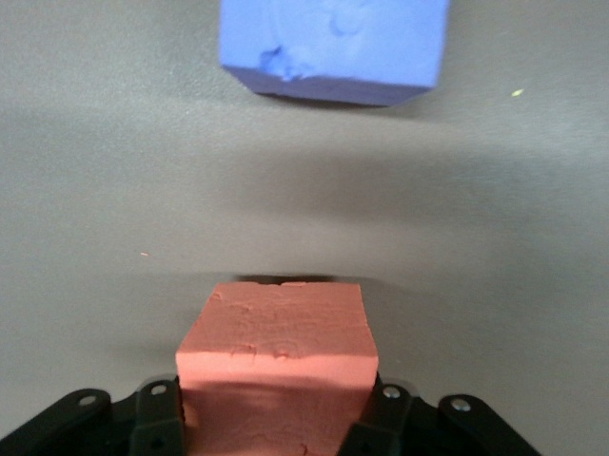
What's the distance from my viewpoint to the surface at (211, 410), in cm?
11.8 cm
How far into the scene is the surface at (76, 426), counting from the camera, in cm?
9.5 cm
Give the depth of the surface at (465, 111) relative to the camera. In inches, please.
6.3 in
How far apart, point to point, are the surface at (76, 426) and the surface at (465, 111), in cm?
17.7 cm
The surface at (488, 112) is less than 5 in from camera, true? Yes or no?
No
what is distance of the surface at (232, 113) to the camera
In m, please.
0.161 m
